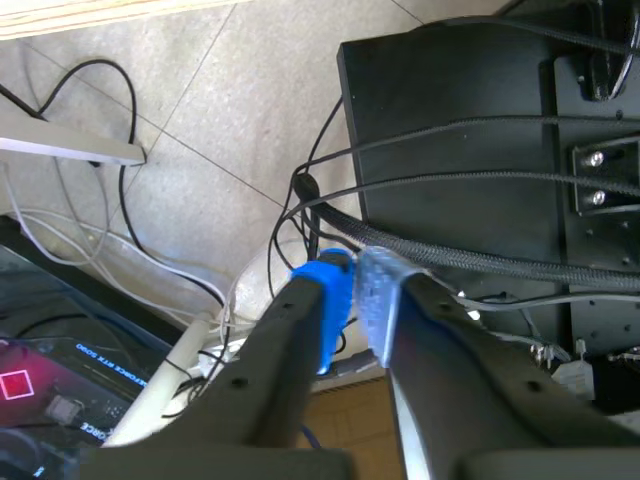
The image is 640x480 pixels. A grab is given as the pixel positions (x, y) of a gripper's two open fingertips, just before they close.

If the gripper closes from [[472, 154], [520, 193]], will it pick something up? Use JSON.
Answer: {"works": false, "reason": "slips"}

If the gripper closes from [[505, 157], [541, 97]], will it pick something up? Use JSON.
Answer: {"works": false, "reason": "finger_hits_object"}

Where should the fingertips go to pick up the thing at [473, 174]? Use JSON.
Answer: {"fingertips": [[481, 192], [482, 152]]}

